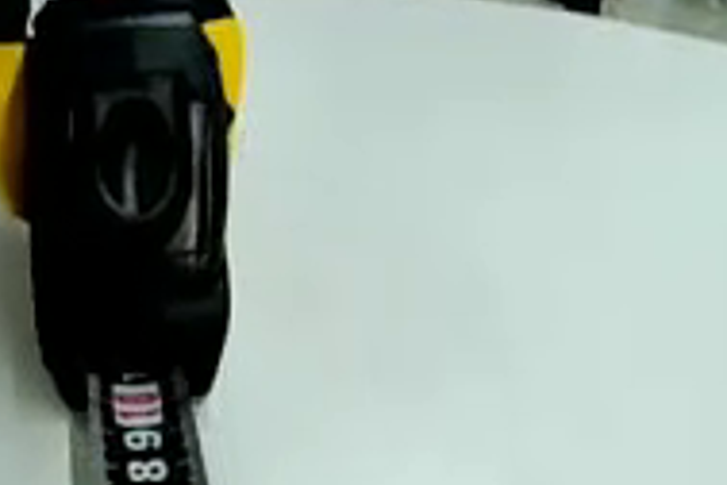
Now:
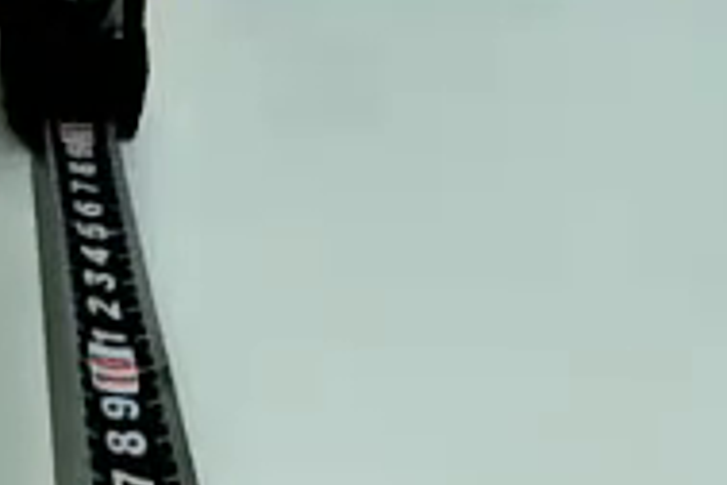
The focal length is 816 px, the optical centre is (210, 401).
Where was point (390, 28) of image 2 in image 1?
[501, 216]
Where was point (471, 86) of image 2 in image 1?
[603, 301]
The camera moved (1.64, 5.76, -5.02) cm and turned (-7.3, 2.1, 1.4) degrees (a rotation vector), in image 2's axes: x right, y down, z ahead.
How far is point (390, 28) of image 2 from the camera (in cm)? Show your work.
Match in image 1: (501, 216)
Lens distortion: too large to triangulate
Depth by eye ≈ 32.9 cm
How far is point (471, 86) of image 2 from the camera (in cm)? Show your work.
Match in image 1: (603, 301)
Lens distortion: too large to triangulate
Depth by eye ≈ 29.5 cm
